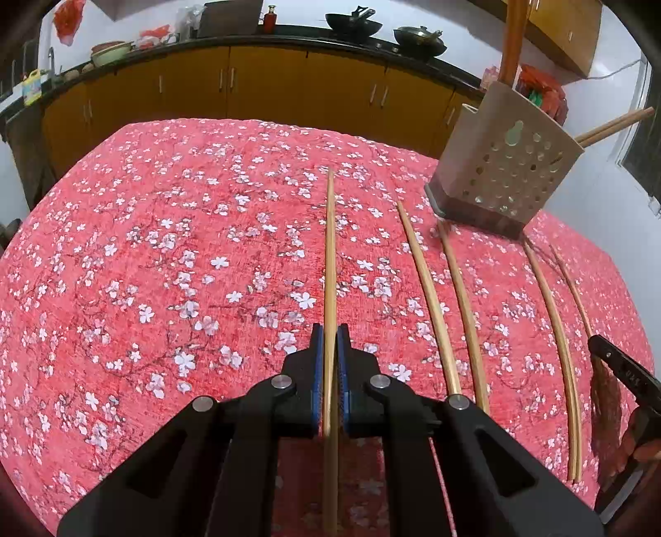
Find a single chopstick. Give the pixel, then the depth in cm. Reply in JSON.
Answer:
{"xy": [330, 256], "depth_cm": 16.6}

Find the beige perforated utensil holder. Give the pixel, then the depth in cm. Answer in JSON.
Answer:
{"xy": [508, 165], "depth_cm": 17.6}

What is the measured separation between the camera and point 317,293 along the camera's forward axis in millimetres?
148

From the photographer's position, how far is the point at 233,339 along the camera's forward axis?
12.0cm

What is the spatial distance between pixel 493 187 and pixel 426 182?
0.286 ft

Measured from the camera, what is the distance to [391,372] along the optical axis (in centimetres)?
12.5

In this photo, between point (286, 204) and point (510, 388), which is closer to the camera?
point (510, 388)

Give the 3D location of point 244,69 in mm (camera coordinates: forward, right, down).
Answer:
(906, -412, -967)

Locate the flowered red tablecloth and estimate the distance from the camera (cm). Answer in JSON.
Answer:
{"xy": [144, 247], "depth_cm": 14.1}

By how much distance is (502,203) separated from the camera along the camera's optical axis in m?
0.211

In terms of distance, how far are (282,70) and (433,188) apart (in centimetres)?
115.5

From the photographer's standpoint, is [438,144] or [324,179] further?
[438,144]

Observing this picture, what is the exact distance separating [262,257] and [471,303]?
0.151m

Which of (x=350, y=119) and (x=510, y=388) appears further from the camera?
(x=350, y=119)

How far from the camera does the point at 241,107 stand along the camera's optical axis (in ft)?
3.510

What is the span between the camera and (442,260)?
0.620 feet

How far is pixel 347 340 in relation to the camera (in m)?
0.103

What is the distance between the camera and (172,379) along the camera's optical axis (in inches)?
3.87

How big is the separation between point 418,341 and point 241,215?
0.147 meters

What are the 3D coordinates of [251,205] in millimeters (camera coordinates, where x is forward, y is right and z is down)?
(186, -60, -49)
